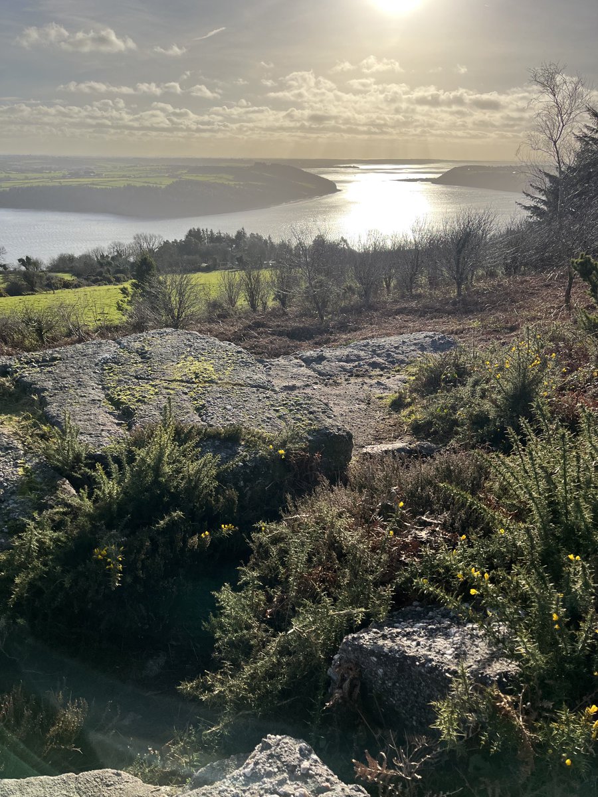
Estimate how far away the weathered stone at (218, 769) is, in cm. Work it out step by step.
Opposite edges: (187, 786), (249, 754)
True size ≈ 37.8 cm
Size in the image = √((249 - 187)² + (786 - 754)²) = 70 px
Focal length ≈ 490 px
Distance from the camera = focal length · true size / size in the image = 490 · 37.8 / 70 = 264.6 cm
